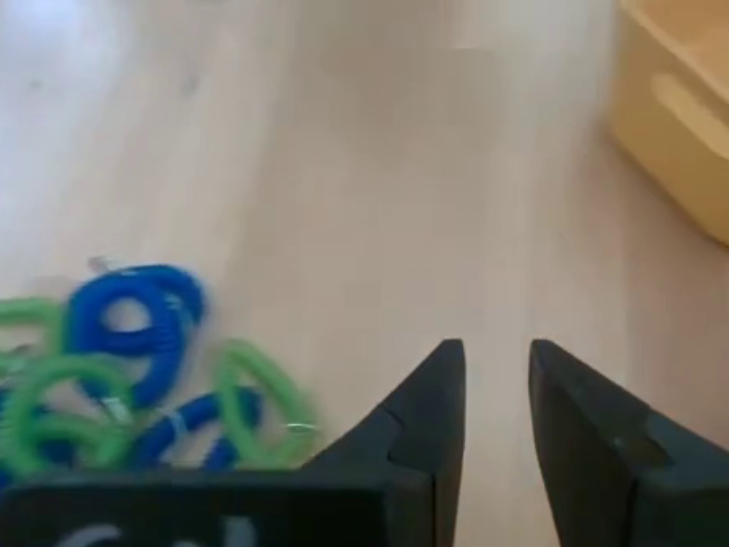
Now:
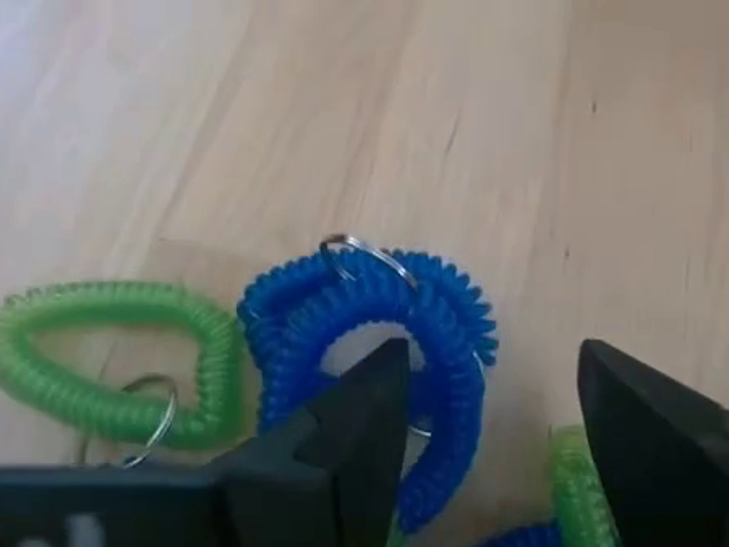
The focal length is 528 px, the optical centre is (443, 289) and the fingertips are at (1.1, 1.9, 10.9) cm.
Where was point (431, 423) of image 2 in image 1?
[152, 351]
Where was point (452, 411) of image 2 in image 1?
[161, 350]
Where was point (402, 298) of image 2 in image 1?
[142, 285]
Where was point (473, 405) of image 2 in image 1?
[177, 347]
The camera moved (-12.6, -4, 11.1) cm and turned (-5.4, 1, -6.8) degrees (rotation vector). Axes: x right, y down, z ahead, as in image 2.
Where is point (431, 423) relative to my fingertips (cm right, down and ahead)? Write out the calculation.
In image 1: (152, 351)
Lens distortion: small
With the camera's turn undone = (152, 351) rotated by (5.4, -1, 6.8) degrees = (139, 266)
Parallax in x = 139 − 431 = -292 px
Pixels from centre = 139 − 443 = -304 px
Depth = (focal length × move right − pixels from centre × move ahead) ÷ parallax = (528 × (-12.6) − (-304) × 11.1) ÷ (-292) = (-6652.8 − (-3374.4)) ÷ (-292) = -3278.4 ÷ (-292) = 11.2 cm
Right of the camera = (x − centre x) × depth ÷ focal length = (431 − 443) × 11.2 ÷ 528 = -0.3 cm
Down from the camera = (y − centre y) × depth ÷ focal length = (423 − 289) × 11.2 ÷ 528 = 2.8 cm
From the fingertips = (right, down, depth) − fingertips = (-0.3, 2.8, 11.2) − (1.1, 1.9, 10.9) = (-1.4, 0.9, 0.3) cm
Between the fingers? maybe
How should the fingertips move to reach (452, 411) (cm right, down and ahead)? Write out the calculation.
In image 1: (161, 350)
Lens distortion: small
With the camera's turn undone = (161, 350) rotated by (5.4, -1, 6.8) degrees = (148, 266)
Parallax in x = 148 − 452 = -304 px
Pixels from centre = 148 − 443 = -295 px
Depth = (focal length × move right − pixels from centre × move ahead) ÷ parallax = (528 × (-12.6) − (-295) × 11.1) ÷ (-304) = (-6652.8 − (-3274.5)) ÷ (-304) = -3378.3 ÷ (-304) = 11.1 cm
Right of the camera = (x − centre x) × depth ÷ focal length = (452 − 443) × 11.1 ÷ 528 = 0.2 cm
Down from the camera = (y − centre y) × depth ÷ focal length = (411 − 289) × 11.1 ÷ 528 = 2.6 cm
From the fingertips = (right, down, depth) − fingertips = (0.2, 2.6, 11.1) − (1.1, 1.9, 10.9) = (-0.9, 0.7, 0.2) cm
Between the fingers? yes
